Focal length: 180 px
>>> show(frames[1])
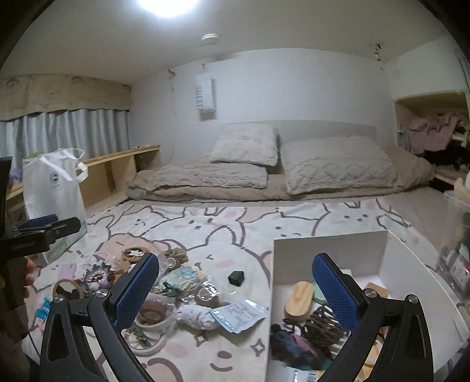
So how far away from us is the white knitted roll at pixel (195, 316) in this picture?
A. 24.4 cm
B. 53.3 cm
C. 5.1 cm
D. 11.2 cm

A

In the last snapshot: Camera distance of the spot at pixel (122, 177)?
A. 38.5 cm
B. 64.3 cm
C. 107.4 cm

C

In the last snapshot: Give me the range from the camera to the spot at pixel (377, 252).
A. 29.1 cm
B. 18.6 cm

A

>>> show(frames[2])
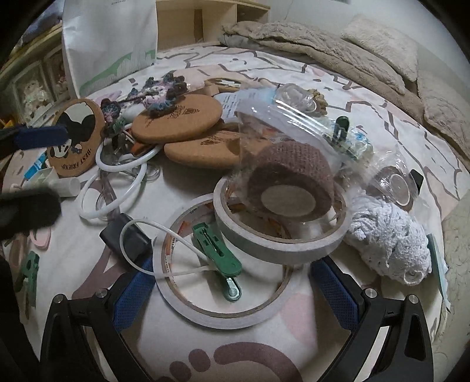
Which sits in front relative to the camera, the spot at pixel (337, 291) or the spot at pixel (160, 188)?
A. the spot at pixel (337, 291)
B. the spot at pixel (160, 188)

A

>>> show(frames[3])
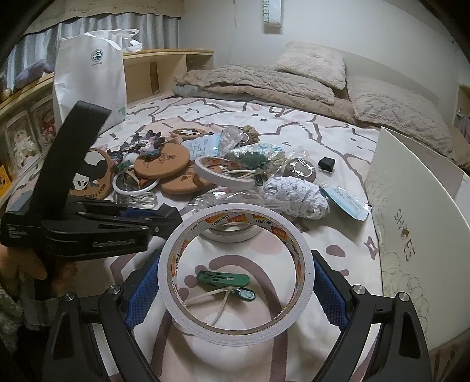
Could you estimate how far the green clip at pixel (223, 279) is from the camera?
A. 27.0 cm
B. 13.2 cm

B

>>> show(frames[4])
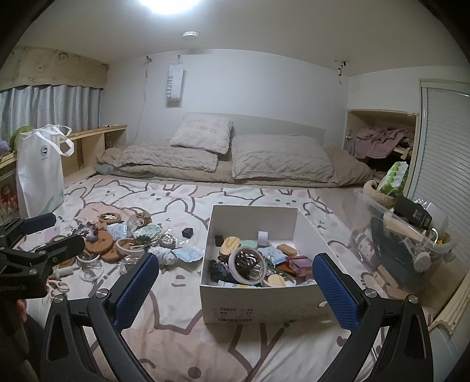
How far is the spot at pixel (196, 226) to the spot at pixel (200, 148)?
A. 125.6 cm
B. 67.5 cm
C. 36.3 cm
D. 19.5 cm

B

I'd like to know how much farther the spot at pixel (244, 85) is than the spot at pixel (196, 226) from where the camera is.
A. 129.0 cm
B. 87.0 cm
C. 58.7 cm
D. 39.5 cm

C

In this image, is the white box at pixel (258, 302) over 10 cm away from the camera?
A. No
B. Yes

B

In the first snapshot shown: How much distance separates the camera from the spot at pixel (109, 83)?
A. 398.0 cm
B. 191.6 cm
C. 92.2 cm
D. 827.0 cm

C

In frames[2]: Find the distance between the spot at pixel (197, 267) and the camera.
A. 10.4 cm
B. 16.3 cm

A

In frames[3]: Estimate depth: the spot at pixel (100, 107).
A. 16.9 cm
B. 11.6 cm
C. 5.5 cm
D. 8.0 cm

D

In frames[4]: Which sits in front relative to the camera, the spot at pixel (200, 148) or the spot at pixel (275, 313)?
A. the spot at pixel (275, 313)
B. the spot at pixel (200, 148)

A

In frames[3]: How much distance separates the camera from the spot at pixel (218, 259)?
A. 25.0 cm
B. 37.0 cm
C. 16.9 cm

C

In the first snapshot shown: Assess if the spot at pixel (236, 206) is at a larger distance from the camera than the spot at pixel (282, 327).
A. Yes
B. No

A

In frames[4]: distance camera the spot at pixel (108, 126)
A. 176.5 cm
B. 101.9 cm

B

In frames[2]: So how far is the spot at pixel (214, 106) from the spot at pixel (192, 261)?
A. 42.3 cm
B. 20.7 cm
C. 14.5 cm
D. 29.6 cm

C

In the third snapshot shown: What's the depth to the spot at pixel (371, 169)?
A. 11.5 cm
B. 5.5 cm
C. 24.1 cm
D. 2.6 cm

C

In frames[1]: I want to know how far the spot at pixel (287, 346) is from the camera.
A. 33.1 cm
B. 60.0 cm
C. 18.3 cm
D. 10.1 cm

C

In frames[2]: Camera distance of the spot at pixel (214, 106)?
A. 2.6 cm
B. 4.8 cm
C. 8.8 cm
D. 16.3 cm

D

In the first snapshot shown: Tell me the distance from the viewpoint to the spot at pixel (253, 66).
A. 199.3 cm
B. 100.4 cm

B

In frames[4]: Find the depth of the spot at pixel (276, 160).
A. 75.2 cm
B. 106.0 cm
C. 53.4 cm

B

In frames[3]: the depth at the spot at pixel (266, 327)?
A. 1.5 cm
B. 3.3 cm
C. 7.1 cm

C

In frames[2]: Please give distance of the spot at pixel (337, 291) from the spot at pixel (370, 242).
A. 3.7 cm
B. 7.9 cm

A

